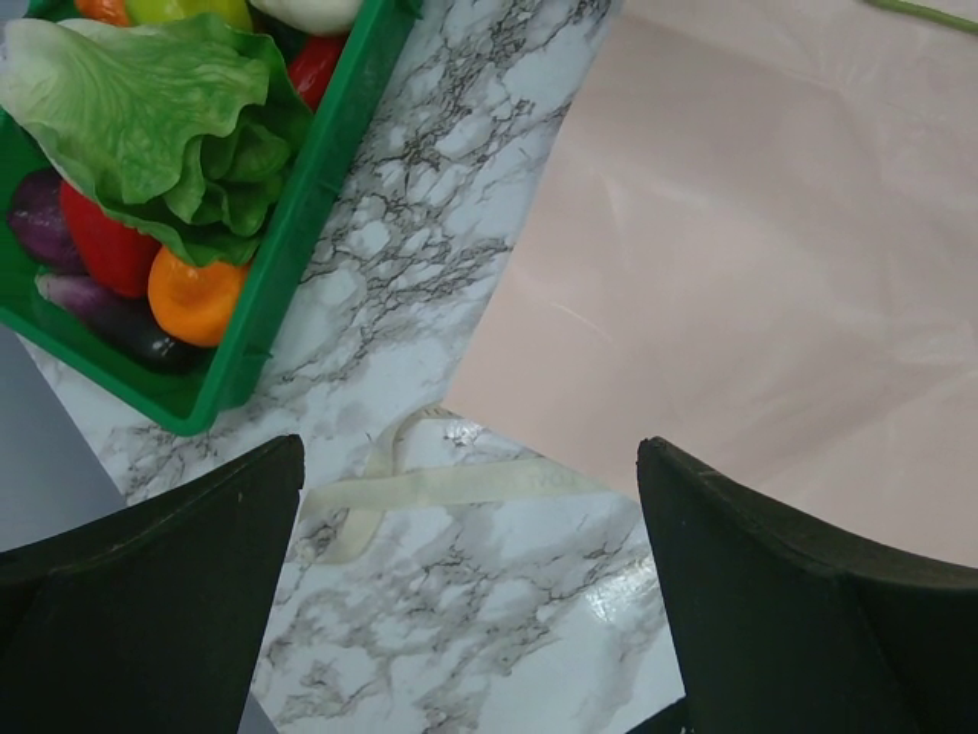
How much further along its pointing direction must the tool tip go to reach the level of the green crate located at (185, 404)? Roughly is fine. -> 16 cm
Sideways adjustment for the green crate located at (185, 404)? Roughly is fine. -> 20 cm to the left
